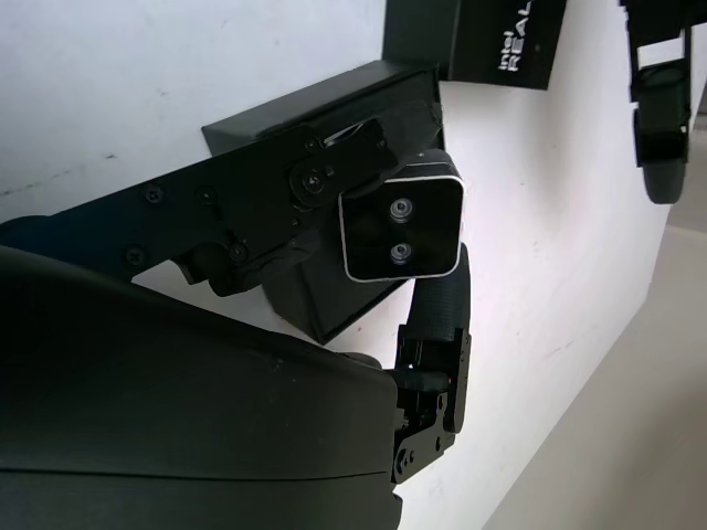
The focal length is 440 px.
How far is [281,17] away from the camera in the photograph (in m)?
0.158

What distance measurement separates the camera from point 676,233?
1.241 meters

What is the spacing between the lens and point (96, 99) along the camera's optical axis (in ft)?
0.422

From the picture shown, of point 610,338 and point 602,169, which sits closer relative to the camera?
point 602,169

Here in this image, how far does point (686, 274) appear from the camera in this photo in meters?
1.137

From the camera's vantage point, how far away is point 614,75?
1.250 ft

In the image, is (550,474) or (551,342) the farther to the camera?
(550,474)

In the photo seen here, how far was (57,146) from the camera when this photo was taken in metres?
0.126

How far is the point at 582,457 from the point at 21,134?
40.26 inches

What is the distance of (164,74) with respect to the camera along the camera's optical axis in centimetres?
13.8

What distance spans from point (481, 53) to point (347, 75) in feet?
0.187

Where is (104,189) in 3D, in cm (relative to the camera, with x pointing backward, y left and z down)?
(-13.8, 8.3, -2.4)

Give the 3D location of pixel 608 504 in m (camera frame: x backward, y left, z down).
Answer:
(-0.807, -0.460, 0.448)

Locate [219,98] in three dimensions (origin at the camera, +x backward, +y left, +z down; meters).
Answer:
(-0.153, 0.051, -0.059)

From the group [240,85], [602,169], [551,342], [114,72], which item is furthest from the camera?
[551,342]

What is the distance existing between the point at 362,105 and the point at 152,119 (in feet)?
0.228

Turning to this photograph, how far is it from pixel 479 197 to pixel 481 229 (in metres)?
0.026

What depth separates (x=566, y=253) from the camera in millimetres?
444

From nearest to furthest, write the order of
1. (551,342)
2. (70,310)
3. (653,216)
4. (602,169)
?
(70,310), (602,169), (551,342), (653,216)

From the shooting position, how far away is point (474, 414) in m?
0.423

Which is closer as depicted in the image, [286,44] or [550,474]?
[286,44]

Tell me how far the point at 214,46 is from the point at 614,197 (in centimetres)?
48.1

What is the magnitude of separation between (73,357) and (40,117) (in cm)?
10.7
